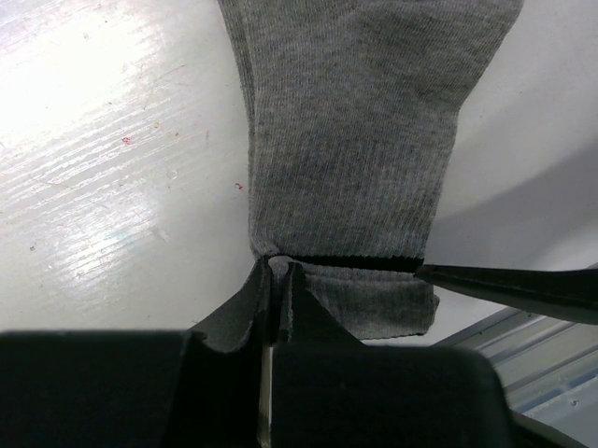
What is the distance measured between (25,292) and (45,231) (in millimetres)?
28

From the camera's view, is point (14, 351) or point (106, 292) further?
point (106, 292)

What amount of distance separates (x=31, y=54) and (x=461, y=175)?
0.17 m

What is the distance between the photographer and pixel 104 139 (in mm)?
128

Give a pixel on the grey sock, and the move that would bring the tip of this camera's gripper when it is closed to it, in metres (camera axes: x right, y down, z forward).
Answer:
[346,139], offset (0.024, -0.051, -0.011)

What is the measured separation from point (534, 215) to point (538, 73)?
0.216 feet

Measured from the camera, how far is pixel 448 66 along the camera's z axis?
13.4cm

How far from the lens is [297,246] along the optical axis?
149 mm

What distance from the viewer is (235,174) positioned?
0.463 ft

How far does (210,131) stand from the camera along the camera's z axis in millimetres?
133

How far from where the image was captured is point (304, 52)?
0.13 m

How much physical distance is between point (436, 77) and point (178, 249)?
0.12 m

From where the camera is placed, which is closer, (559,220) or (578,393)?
(559,220)

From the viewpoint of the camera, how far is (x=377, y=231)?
15.1cm

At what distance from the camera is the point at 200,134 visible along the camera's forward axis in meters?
0.13

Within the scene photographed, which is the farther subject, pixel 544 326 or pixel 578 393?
pixel 578 393

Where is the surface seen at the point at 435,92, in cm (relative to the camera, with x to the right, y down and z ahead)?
(5.3, -5.1, 13.9)

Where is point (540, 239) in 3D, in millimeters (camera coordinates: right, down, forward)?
(122, 7, 182)
